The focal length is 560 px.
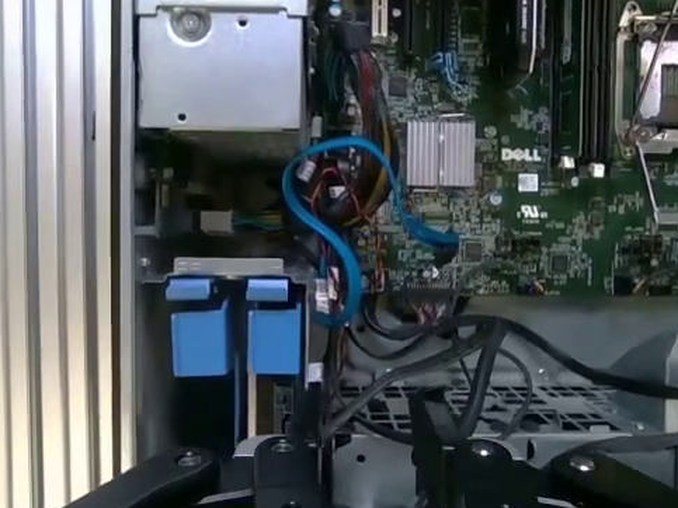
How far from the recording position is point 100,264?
1.207ft

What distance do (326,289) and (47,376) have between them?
8.14 inches

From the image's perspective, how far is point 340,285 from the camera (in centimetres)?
30.1

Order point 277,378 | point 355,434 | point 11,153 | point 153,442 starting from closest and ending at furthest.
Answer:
1. point 277,378
2. point 153,442
3. point 355,434
4. point 11,153

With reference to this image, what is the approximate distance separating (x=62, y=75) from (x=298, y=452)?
34.4cm

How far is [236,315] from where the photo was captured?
236 mm

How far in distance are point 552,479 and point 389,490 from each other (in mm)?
197

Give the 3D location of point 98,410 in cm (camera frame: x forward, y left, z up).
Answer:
(36.9, 16.1, -10.5)

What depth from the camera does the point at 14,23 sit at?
1.171 ft

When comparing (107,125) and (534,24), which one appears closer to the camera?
(534,24)

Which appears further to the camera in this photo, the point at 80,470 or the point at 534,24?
the point at 80,470

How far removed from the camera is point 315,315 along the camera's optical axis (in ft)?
0.976

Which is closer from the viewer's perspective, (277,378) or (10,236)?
(277,378)

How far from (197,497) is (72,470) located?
0.322 meters

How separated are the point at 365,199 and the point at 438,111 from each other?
9.8cm

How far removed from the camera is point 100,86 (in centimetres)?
36.4

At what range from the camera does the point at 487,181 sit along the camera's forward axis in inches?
14.27

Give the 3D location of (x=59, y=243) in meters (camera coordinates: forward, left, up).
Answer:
(0.365, 0.187, 0.007)

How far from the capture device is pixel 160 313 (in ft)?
0.820

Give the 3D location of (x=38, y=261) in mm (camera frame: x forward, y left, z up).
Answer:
(363, 200, -5)

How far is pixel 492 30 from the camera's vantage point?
1.110ft

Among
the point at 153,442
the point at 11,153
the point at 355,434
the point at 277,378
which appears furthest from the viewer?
the point at 11,153

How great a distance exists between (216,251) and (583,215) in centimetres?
24.4
